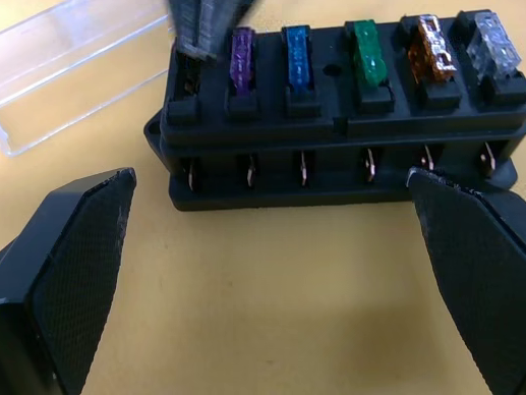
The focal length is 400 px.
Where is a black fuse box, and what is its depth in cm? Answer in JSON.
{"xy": [340, 140], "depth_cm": 10.3}
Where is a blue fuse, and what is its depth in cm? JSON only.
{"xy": [299, 76], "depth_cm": 10.2}
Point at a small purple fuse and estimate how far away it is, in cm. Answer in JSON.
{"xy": [240, 71], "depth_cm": 10.6}
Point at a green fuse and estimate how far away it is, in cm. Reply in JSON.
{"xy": [369, 64], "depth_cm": 9.8}
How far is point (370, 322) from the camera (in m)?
0.094
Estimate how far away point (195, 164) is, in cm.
11.0
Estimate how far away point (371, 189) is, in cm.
10.8
